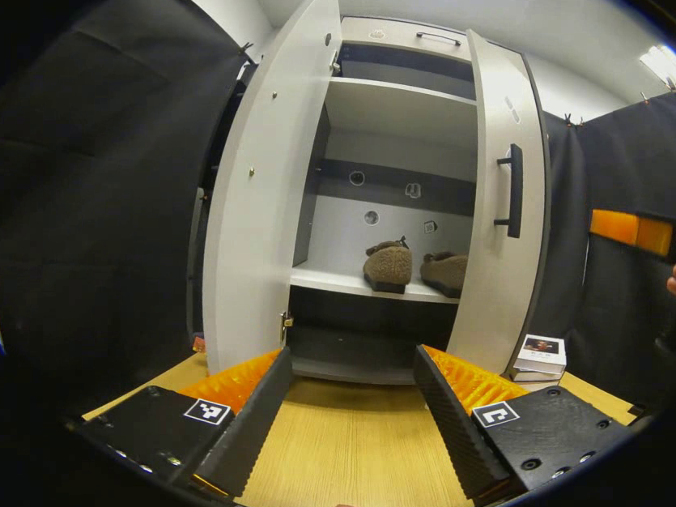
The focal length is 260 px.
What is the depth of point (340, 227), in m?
0.692
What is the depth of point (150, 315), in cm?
68.1
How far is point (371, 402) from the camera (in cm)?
45.3
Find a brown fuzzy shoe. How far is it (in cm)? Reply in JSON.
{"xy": [389, 261], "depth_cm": 39.7}
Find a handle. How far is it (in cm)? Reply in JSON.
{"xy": [516, 220], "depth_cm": 30.9}
